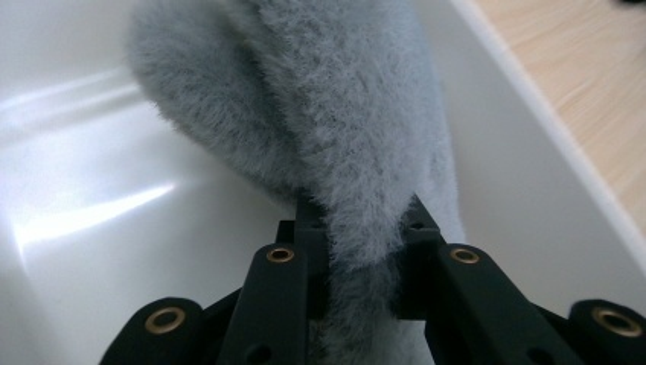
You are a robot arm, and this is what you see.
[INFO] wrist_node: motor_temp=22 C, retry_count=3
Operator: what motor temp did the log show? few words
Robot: 22 C
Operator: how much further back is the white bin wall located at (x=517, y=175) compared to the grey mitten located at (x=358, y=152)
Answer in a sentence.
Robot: The depth gap between the grey mitten located at (x=358, y=152) and the farther white bin wall located at (x=517, y=175) is 0.158 m.
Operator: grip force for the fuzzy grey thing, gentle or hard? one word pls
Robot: Gentle
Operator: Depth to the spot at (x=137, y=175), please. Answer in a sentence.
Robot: The distance between the lens and the spot at (x=137, y=175) is 0.163 m.
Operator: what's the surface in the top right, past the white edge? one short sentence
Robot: It's a light wood-look surface.
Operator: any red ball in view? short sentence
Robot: No, there's no red ball in view.
